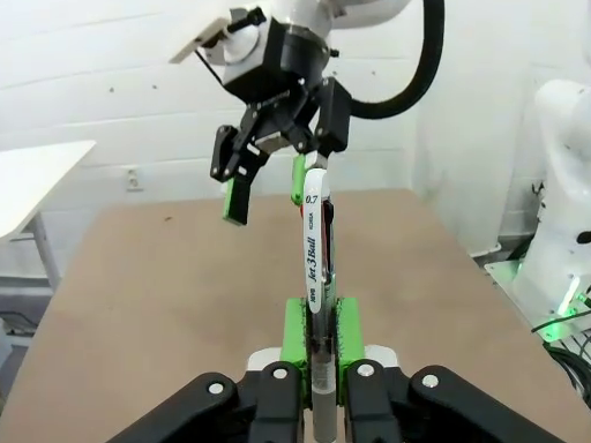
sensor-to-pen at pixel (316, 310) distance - 138 millimetres.
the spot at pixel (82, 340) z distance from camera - 424 millimetres.
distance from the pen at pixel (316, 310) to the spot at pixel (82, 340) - 395 millimetres.
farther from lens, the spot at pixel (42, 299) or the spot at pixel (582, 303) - The spot at pixel (42, 299).
